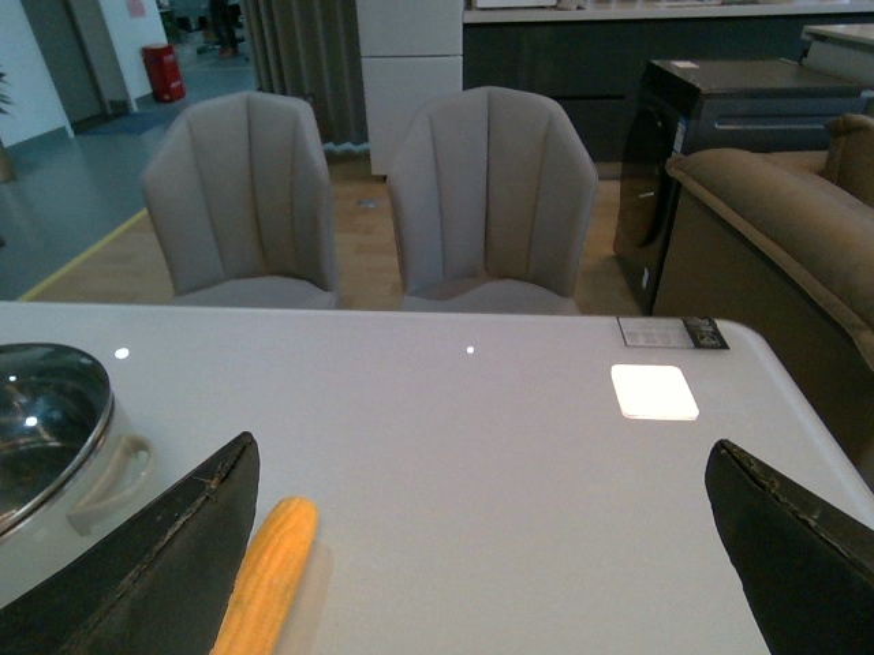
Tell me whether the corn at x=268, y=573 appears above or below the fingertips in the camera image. In the camera image, the corn at x=268, y=573 is below the fingertips.
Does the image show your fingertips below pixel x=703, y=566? No.
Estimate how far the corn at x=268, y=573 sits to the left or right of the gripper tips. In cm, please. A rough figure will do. 13 cm to the left, roughly.
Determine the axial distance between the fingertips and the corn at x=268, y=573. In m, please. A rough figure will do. Approximately 0.18 m.
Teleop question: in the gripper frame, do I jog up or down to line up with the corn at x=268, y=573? Move the gripper down.
